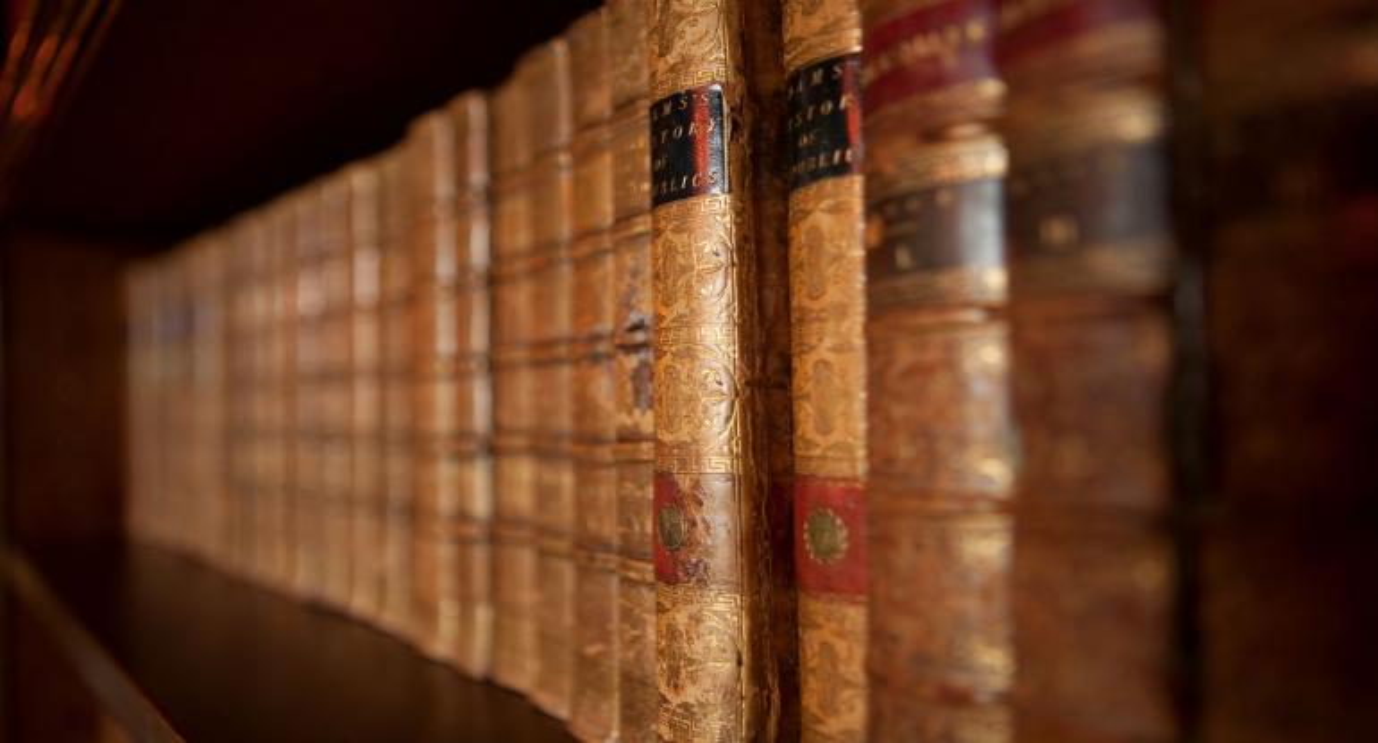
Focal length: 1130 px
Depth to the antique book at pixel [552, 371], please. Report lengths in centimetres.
36.3cm.
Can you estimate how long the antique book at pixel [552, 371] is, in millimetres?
215mm.
